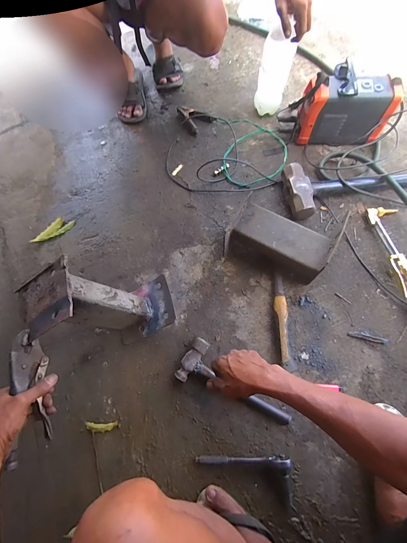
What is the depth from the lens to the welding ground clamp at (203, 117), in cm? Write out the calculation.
Edges: (177, 107), (197, 134)
Physical size across the view ≈ 11.9 cm
Size in pixels = √((197 - 177)² + (134 - 107)²) = 34 px
Focal length ≈ 260 px
Distance = focal length · physical size / size in pixels = 260 · 11.9 / 34 = 91.0 cm
